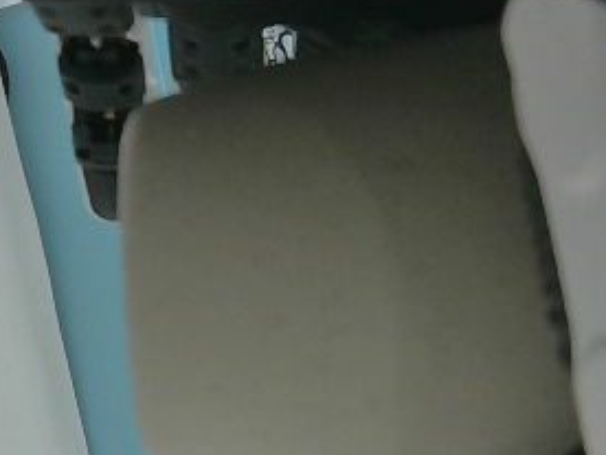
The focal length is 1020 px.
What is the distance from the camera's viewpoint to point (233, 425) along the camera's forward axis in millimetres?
112

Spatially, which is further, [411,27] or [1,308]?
[1,308]

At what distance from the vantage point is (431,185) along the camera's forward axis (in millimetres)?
105

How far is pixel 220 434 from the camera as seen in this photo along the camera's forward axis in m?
0.114

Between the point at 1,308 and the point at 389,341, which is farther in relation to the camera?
the point at 1,308

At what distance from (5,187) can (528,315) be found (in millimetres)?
441

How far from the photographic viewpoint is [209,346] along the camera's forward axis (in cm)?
11.0

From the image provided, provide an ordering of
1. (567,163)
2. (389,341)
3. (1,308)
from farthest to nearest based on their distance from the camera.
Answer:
(1,308) > (389,341) > (567,163)

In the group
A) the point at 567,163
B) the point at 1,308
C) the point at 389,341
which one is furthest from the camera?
the point at 1,308

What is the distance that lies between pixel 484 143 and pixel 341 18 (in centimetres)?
2.0

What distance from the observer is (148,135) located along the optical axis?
11.7 centimetres

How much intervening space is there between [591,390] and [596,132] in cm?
2.1

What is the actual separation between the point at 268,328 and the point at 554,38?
0.143 ft

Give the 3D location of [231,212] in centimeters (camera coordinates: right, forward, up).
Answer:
(-0.8, 11.0, 0.2)

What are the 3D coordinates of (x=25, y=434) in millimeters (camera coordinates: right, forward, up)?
(-124, 441, -92)

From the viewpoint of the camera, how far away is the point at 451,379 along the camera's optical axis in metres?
0.103

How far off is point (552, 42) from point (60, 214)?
522 mm

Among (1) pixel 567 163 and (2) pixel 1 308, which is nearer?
(1) pixel 567 163

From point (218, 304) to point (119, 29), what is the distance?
0.065 m

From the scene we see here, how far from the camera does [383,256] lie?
0.343ft

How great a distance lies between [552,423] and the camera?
0.103 meters

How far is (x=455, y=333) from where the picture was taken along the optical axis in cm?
10.3

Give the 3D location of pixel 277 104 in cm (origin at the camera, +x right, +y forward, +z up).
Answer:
(-0.3, 11.3, 1.4)
